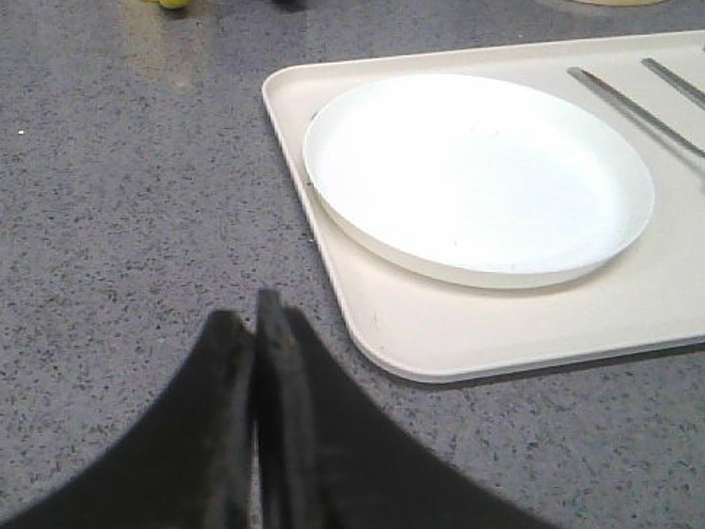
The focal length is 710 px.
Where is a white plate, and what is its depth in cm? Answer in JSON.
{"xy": [478, 182], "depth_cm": 40.6}
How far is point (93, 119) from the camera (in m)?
0.464
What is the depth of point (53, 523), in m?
0.062
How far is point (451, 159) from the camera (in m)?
0.424
